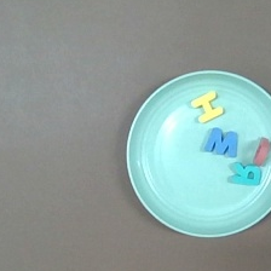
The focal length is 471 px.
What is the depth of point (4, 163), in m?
0.592
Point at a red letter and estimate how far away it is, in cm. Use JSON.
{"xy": [263, 150], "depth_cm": 57.8}
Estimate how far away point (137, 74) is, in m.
0.577
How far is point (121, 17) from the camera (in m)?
0.568
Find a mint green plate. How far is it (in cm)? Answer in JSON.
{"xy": [167, 178], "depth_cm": 59.0}
